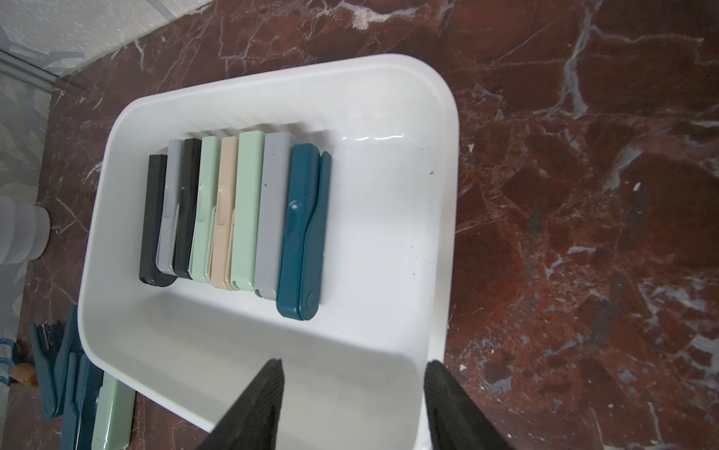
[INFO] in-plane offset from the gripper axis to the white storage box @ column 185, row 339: left 19 cm, down 14 cm
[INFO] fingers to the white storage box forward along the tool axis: 14 cm
